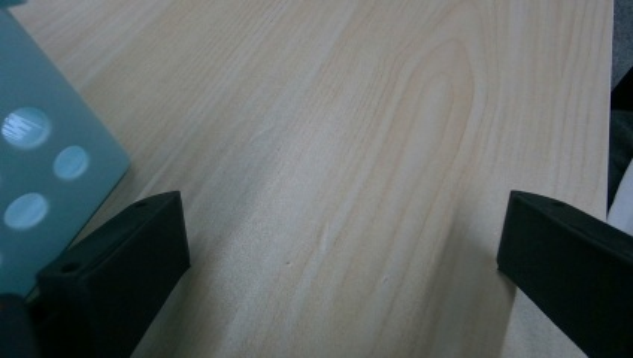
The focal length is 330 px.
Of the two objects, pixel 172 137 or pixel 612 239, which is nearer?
pixel 612 239

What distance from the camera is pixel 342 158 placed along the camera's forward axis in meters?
0.112

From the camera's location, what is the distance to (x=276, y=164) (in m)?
0.111

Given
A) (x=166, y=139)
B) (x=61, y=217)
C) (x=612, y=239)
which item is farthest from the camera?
(x=166, y=139)

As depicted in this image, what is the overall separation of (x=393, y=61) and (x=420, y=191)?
0.196 ft

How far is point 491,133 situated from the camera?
0.388ft

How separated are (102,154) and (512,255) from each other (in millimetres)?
115

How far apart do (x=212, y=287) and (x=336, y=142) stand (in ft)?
0.203

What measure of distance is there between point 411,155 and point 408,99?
0.026m

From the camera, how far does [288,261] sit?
0.096m

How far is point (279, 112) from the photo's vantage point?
12.2 centimetres

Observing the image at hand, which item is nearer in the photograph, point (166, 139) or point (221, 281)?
point (221, 281)

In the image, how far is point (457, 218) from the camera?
0.337 ft

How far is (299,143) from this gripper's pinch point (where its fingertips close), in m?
0.026

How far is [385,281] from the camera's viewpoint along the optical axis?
0.308 ft

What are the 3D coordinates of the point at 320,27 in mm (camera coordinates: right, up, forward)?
(2, 68, 144)

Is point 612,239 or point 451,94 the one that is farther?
point 451,94

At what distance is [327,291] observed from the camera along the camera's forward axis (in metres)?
0.092

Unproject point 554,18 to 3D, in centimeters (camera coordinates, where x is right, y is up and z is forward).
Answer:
(11.0, 7.4, 14.9)

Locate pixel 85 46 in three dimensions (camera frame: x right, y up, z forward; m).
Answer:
(-0.099, 0.057, 0.137)

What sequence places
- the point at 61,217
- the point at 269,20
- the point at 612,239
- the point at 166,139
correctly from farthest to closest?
the point at 269,20, the point at 166,139, the point at 61,217, the point at 612,239

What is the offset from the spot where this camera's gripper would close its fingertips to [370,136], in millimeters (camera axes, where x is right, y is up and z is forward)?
(10, 23, 4)

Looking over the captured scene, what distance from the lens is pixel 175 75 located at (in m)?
0.130

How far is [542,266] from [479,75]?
0.289 feet

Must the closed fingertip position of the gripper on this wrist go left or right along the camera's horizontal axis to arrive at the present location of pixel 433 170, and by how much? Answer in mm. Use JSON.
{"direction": "right", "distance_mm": 30}

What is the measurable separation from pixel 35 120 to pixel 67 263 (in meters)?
0.038

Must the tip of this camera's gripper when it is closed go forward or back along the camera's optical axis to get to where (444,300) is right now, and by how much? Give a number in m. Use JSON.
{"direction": "back", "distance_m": 0.022}
